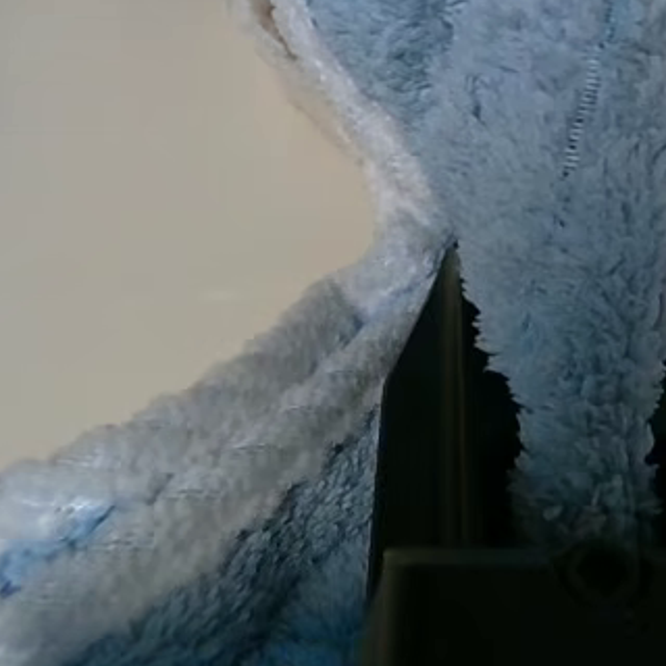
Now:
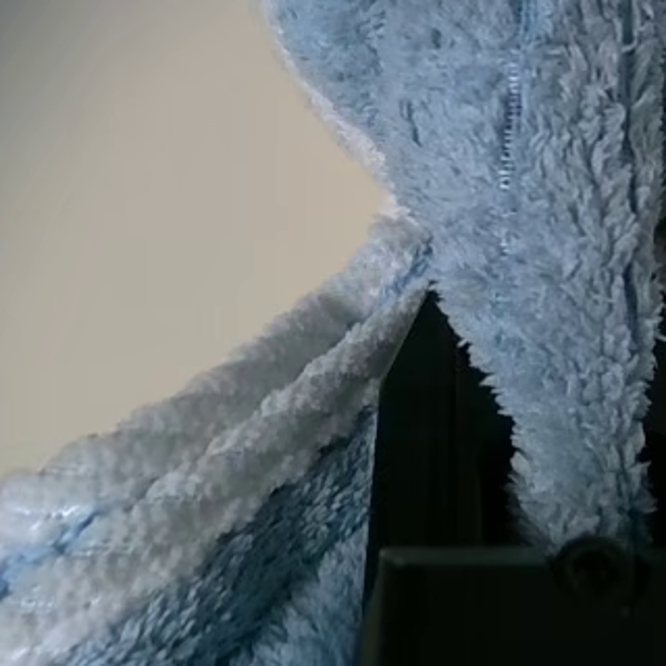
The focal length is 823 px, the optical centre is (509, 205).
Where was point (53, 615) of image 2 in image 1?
moved
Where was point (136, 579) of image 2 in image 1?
moved
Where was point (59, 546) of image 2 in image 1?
moved
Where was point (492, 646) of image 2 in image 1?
on the gripper
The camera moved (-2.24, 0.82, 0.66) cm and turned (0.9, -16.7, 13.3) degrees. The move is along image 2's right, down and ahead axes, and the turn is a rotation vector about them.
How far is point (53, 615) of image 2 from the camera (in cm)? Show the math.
Same point in image 1: it moved, so can't triangulate
Depth ~ 9.1 cm
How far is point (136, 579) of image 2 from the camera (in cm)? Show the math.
Same point in image 1: it moved, so can't triangulate
Depth ~ 9.3 cm
